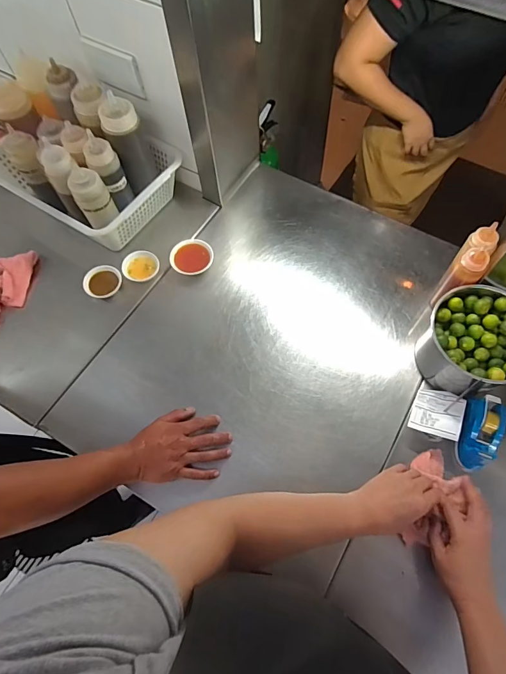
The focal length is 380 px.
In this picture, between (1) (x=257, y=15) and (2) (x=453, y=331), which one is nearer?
(2) (x=453, y=331)

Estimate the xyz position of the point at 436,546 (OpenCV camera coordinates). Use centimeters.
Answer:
(26.3, 30.1, 51.0)

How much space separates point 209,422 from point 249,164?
616 millimetres

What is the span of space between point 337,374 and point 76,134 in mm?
647

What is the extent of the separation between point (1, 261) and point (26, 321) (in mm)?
129

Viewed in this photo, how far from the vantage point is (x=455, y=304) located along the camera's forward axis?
2.067 feet

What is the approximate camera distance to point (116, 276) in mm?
793

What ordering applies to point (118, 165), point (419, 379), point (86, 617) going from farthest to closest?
1. point (118, 165)
2. point (419, 379)
3. point (86, 617)

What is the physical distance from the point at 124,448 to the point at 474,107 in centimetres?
119.0

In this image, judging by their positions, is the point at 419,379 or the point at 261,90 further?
the point at 261,90

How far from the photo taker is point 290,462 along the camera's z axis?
0.625m

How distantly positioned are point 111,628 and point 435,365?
2.018 feet

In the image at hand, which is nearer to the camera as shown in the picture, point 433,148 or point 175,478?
point 175,478

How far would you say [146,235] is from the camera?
89.8cm

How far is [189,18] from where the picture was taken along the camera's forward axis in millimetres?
571

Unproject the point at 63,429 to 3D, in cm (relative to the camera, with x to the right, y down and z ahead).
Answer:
(-33.2, 16.6, 67.8)

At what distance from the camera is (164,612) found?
0.805 feet

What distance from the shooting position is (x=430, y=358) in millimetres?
662

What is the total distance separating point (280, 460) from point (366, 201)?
3.173 feet

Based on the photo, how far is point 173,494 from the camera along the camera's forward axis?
2.045 feet

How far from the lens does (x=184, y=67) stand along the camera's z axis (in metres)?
0.644

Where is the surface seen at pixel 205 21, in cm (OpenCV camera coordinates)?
(-6.9, -47.1, 59.5)

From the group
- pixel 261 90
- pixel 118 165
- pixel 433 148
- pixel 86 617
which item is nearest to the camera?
pixel 86 617
